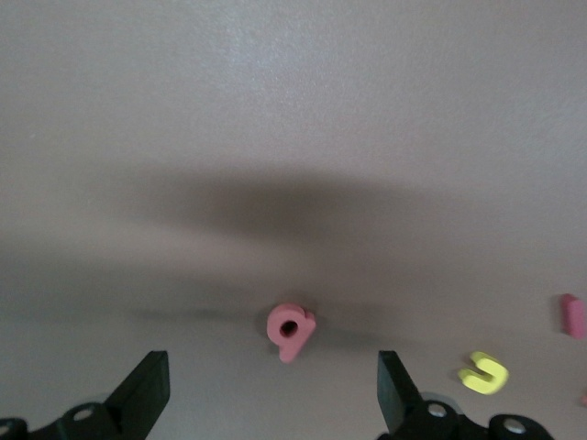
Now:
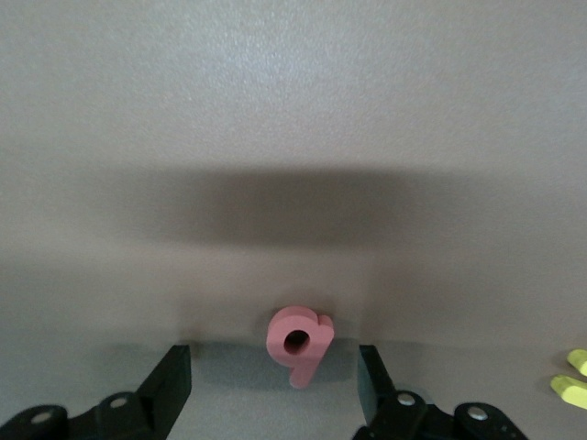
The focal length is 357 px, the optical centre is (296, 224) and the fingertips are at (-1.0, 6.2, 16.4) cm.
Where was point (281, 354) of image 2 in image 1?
[276, 337]
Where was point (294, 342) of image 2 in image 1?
[285, 329]
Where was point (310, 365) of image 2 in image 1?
[296, 346]
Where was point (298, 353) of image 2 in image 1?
[288, 336]
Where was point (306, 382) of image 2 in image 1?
[292, 357]
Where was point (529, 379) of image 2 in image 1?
[445, 369]
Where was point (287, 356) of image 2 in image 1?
[280, 338]
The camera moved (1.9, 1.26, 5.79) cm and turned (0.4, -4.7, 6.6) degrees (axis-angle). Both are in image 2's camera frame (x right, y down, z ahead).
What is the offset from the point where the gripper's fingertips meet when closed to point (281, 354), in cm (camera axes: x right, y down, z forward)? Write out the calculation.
In image 1: (276, 337)
Lens distortion: small
Without the rotation = (276, 337) rotated by (-0.4, 4.7, -6.6) degrees = (319, 340)
Parallax in x = 319 - 281 = 38 px
Pixels from centre = 319 - 296 = 23 px
Depth = (focal length * move right - pixels from centre * move ahead) / parallax = (357 * 1.9 - 23 * 5.79) / 38 = (678.3 - 133.17) / 38 = 545.13 / 38 = 14.3 cm
Right of the camera = (x - centre x) * depth / focal length = (281 - 296) * 14.3 / 357 = -0.6 cm
Down from the camera = (y - centre y) * depth / focal length = (354 - 224) * 14.3 / 357 = 5.2 cm
Offset = (right, down, depth) - fingertips = (-0.6, 5.2, 14.3) - (-1.0, 6.2, 16.4) = (0.4, -1.0, -2.1) cm
Between the fingers? maybe
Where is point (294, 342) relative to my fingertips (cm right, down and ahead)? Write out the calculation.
In image 1: (285, 329)
Lens distortion: small
Without the rotation = (285, 329) rotated by (-0.4, 4.7, -6.6) degrees = (327, 331)
Parallax in x = 327 - 294 = 33 px
Pixels from centre = 327 - 296 = 31 px
Depth = (focal length * move right - pixels from centre * move ahead) / parallax = (357 * 1.9 - 31 * 5.79) / 33 = (678.3 - 179.49) / 33 = 498.81 / 33 = 15.1 cm
Right of the camera = (x - centre x) * depth / focal length = (294 - 296) * 15.1 / 357 = -0.1 cm
Down from the camera = (y - centre y) * depth / focal length = (342 - 224) * 15.1 / 357 = 5.0 cm
Offset = (right, down, depth) - fingertips = (-0.1, 5.0, 15.1) - (-1.0, 6.2, 16.4) = (0.9, -1.2, -1.3) cm
Between the fingers? maybe
